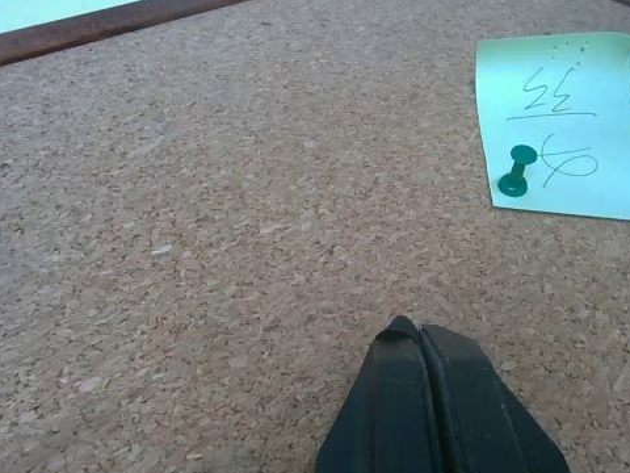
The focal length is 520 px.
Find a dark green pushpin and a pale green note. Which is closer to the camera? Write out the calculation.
Dark green pushpin: pixel (511, 184), depth ≈ 14.1 cm
Pale green note: pixel (554, 92), depth ≈ 17.7 cm
Compare the depths: 14.1 < 17.7
Answer: dark green pushpin
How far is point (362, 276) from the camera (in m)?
0.12
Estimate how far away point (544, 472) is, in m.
0.07
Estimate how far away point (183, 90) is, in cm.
16.6
